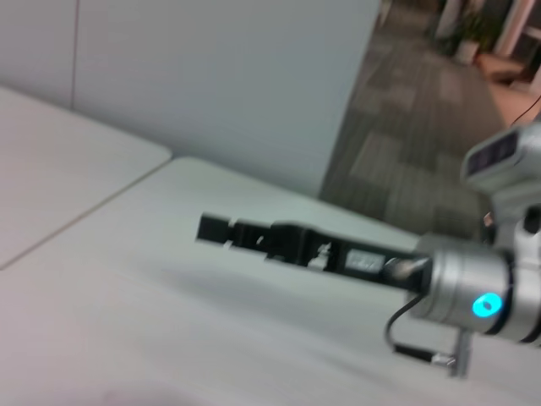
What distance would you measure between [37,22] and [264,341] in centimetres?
57.4

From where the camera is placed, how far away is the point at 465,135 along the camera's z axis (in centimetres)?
370.7

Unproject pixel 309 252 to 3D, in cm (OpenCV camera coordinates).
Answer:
(3.1, 3.2, 35.3)

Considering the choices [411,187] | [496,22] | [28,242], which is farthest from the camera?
[496,22]

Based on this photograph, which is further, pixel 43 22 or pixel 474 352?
pixel 43 22

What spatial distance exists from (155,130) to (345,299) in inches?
15.47

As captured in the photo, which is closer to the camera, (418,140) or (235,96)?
(235,96)

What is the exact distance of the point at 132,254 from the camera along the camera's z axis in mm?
496

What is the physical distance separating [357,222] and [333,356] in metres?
0.256

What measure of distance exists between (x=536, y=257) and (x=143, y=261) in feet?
1.080

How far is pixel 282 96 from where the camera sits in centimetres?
67.2

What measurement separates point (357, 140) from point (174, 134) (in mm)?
2468

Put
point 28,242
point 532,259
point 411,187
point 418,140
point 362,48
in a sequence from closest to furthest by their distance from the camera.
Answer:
point 532,259, point 28,242, point 362,48, point 411,187, point 418,140

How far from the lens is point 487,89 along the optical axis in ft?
17.726

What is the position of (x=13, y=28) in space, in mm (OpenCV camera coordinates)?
(-360, -255, 746)

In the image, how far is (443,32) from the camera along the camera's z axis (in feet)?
21.456

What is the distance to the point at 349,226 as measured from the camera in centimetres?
64.6

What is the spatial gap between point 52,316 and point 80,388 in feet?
0.244

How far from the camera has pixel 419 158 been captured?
3.052m

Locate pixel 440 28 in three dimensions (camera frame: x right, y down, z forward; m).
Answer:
(2.219, -2.237, 6.561)

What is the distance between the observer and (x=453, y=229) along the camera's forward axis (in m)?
2.325

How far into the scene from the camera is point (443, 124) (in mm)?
3821

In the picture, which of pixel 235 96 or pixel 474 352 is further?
pixel 235 96
